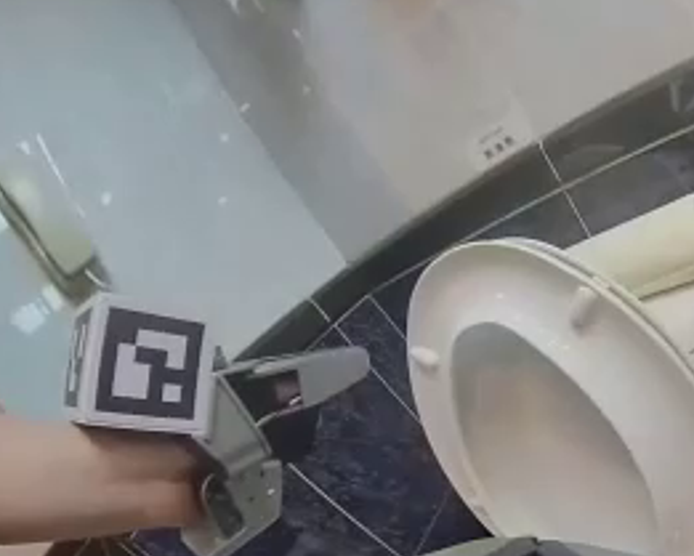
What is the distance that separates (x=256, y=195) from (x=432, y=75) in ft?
1.283

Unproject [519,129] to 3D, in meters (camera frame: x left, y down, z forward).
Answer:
(-0.201, -0.196, 0.470)

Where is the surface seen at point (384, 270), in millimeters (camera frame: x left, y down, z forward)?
(-67, -15, 769)

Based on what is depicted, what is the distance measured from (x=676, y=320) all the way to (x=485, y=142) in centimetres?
33.8

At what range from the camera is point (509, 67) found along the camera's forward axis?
0.443 m

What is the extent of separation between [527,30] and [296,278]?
0.540 m

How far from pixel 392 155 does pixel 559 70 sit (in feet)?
0.928

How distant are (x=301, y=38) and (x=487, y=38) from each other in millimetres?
309

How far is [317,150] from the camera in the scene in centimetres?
72.7

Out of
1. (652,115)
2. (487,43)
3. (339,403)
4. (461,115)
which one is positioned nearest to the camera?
(652,115)

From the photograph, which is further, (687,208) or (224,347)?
(224,347)

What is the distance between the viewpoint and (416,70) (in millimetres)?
531

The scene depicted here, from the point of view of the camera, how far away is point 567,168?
1.468 feet

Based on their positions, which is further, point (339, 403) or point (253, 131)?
point (253, 131)

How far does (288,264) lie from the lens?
0.771m

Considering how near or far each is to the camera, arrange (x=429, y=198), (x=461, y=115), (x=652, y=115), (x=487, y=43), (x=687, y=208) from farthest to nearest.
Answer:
(x=429, y=198), (x=461, y=115), (x=487, y=43), (x=652, y=115), (x=687, y=208)

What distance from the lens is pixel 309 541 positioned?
1.968ft

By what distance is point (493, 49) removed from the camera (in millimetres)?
446

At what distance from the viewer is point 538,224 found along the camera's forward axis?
1.684 ft

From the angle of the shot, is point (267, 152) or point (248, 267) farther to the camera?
point (267, 152)

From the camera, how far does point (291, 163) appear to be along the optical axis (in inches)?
31.04

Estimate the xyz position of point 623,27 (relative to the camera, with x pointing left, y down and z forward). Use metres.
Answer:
(-0.259, -0.285, 0.331)

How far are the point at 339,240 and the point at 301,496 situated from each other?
17.90 inches
